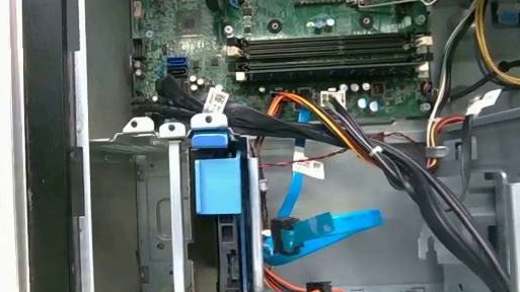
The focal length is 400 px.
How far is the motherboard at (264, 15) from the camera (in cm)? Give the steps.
True span ≈ 24.2 cm
Edges: (132, 15), (427, 15)
Span in the image = 427 - 132 = 295 px
Depth = focal length * true span / span in the image = 400 * 24.2 / 295 = 32.8 cm
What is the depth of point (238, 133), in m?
0.27
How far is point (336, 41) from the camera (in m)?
0.32
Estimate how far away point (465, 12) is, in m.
0.33
